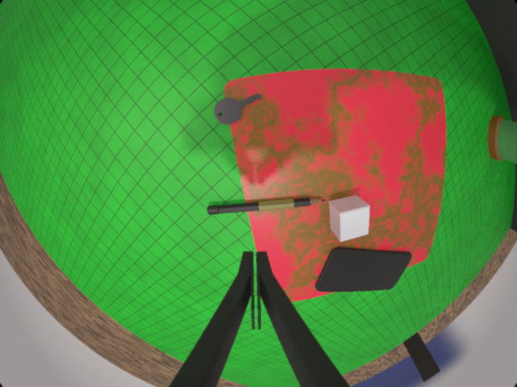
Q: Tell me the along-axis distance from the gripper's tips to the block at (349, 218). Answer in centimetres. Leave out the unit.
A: 6.5
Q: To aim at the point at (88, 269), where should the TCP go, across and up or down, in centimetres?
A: left 30.2, then down 13.5
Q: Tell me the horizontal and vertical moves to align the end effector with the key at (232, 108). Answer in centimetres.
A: left 2.0, then up 9.5
